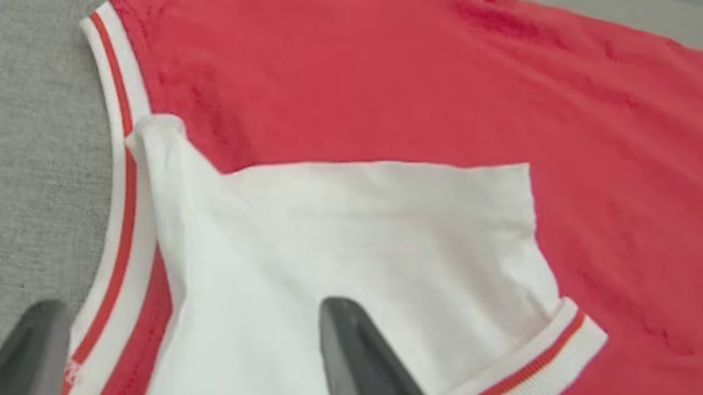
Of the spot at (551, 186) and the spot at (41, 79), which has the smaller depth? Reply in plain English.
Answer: The spot at (41, 79) is in front.
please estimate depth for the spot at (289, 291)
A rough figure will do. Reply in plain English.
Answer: It's about 186 mm away.
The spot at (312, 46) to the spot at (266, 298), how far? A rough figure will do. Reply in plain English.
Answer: About 131 mm.
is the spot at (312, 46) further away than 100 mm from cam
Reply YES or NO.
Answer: YES.
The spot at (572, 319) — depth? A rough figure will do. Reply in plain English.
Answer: 200 mm, roughly.
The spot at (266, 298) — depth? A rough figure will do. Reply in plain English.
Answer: Depth: 180 mm.
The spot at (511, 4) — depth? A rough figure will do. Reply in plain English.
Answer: Its depth is about 348 mm.
